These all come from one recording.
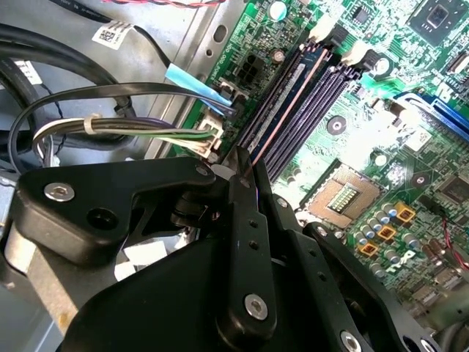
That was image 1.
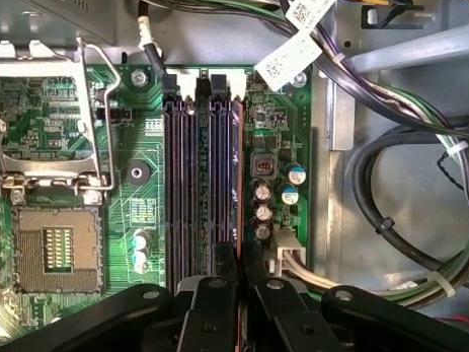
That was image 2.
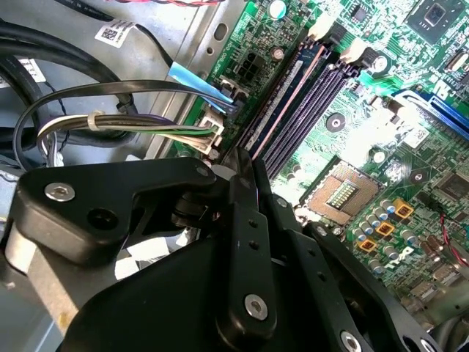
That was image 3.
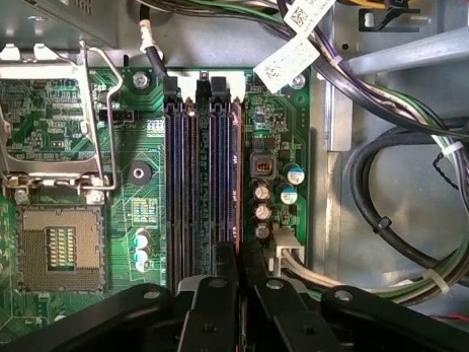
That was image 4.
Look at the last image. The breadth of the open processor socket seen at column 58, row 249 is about 4.1 centimeters.
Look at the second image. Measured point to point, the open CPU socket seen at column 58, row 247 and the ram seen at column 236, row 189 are 9.1 centimeters apart.
